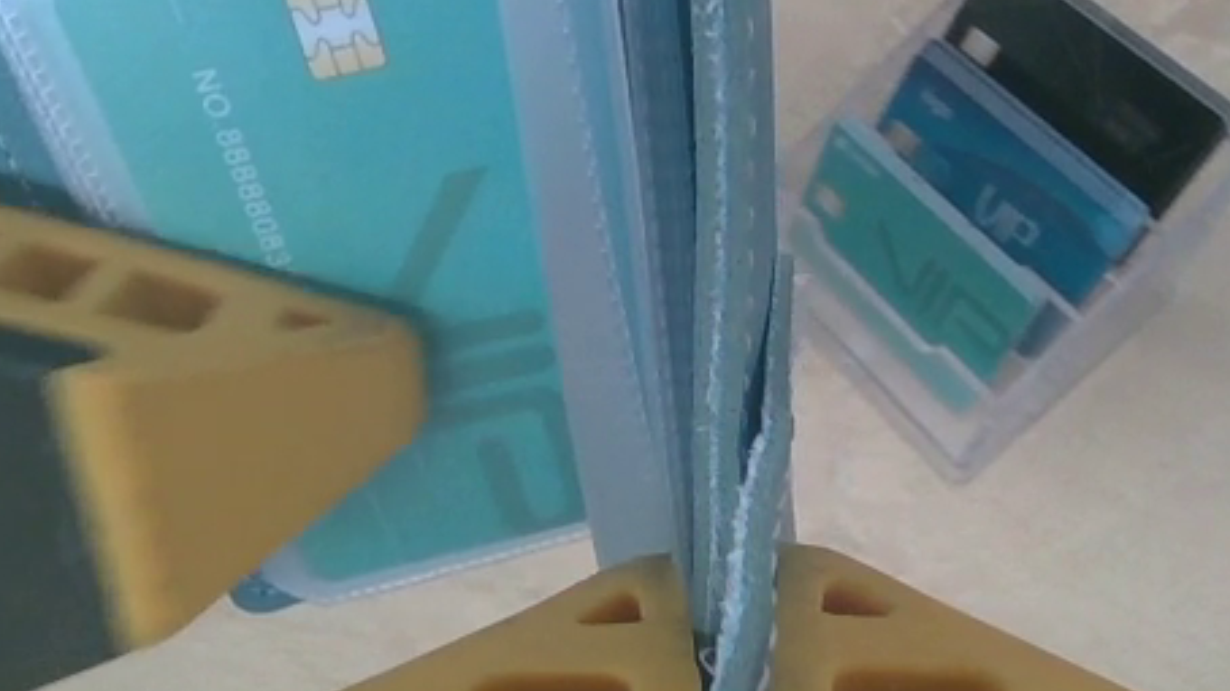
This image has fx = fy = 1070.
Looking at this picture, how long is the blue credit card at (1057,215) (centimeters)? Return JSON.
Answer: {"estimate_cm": 8.5}
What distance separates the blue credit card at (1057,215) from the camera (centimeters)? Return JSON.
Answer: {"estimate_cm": 30.8}
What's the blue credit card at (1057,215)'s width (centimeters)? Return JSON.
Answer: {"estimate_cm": 3.6}
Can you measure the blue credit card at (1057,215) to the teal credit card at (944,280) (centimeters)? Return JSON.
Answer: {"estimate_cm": 3.8}
